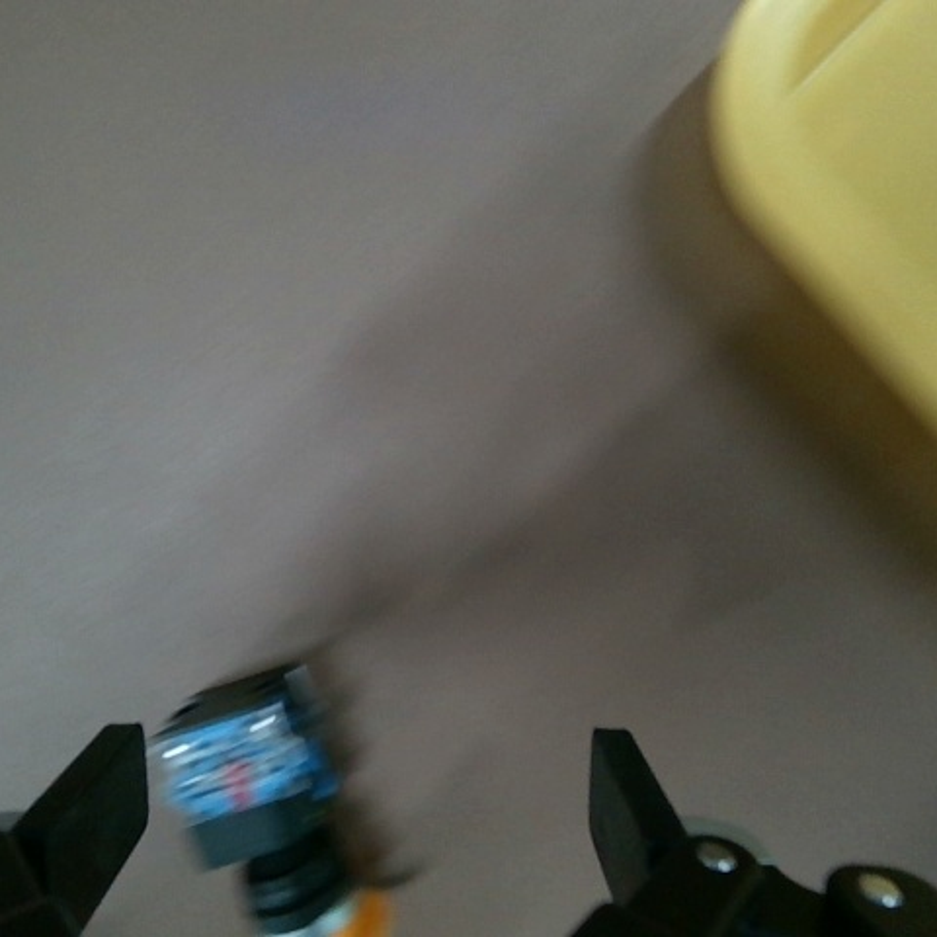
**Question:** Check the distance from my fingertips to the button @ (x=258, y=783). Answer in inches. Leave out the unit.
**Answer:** 1.7

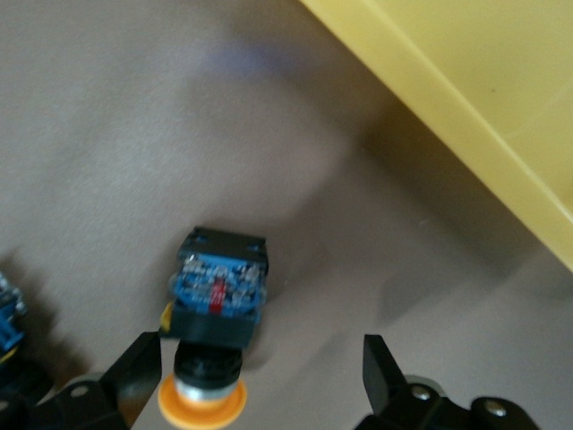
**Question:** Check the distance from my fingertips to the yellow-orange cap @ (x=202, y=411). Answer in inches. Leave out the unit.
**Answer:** 1.5

